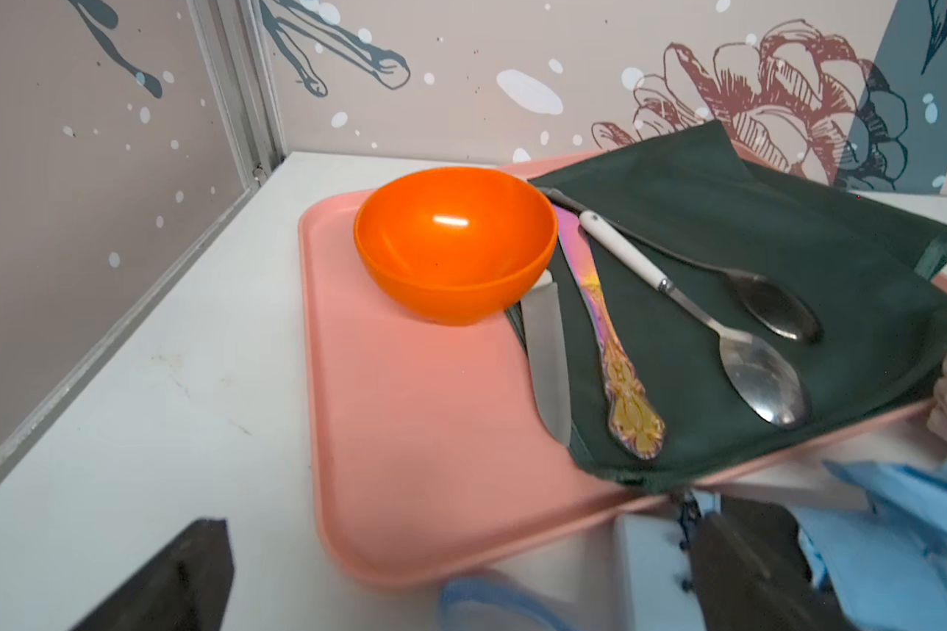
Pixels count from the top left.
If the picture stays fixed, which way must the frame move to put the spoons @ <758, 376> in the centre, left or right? right
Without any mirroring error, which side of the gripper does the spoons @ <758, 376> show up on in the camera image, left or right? right
